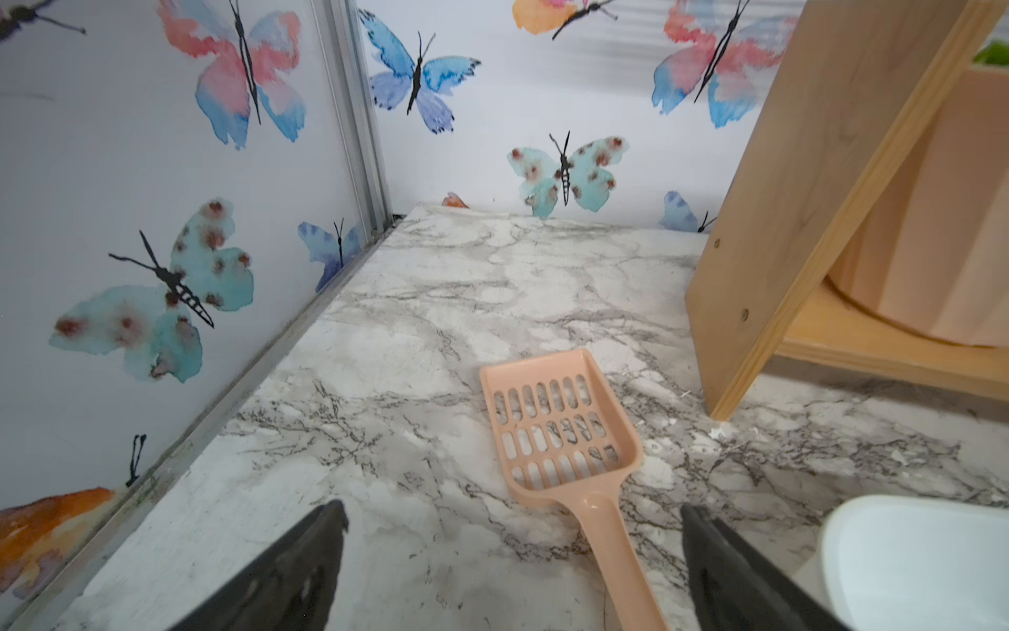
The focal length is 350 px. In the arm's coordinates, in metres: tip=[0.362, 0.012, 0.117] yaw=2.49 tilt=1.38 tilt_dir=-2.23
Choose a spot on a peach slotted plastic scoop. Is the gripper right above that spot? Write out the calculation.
Peach slotted plastic scoop: pixel (569, 443)
Where the gripper would land: below the picture
Error right in the picture ≈ 0.045 m
Error up in the picture ≈ 0.097 m
Picture right, in the arm's axes = (cos(yaw), sin(yaw)) = (cos(2.49), sin(2.49)) = (-0.795, 0.606)
Picture up, in the arm's axes = (-sin(yaw), cos(yaw)) = (-0.606, -0.795)
Move = error right × picture right + error up × picture up = 0.045 × (-0.795, 0.606) + 0.097 × (-0.606, -0.795) = (-0.095, -0.050) m
Target = tip + move = (0.362, 0.012) + (-0.095, -0.050) = (0.267, -0.038) m
Length of the move = √((-0.095)² + (-0.050)²) = 0.107 m
Lined up (within 0.02 m)? 0.107 ≥ 0.02, so no
